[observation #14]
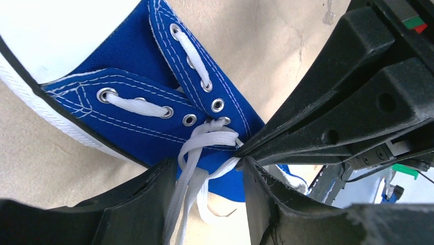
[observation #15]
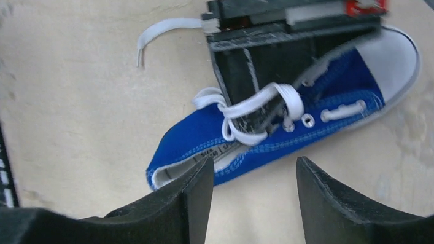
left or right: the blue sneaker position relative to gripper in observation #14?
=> left
